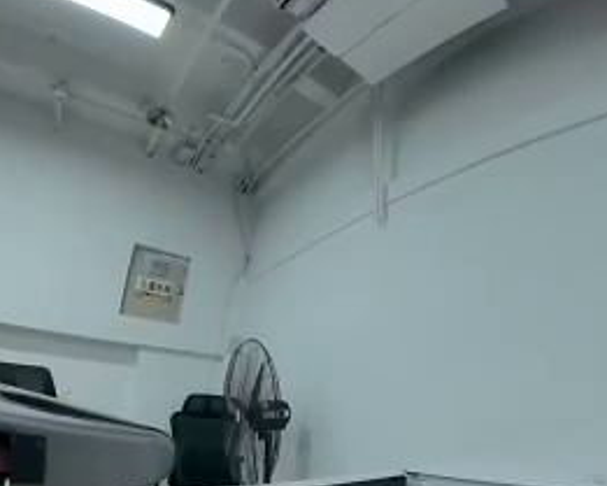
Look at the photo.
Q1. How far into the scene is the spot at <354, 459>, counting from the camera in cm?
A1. 138 centimeters

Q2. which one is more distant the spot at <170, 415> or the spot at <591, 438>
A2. the spot at <170, 415>

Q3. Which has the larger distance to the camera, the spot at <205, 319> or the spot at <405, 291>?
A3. the spot at <205, 319>

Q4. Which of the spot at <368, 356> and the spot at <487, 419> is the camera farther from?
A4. the spot at <368, 356>

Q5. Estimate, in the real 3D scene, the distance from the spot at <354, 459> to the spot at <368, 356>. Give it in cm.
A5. 48 centimeters

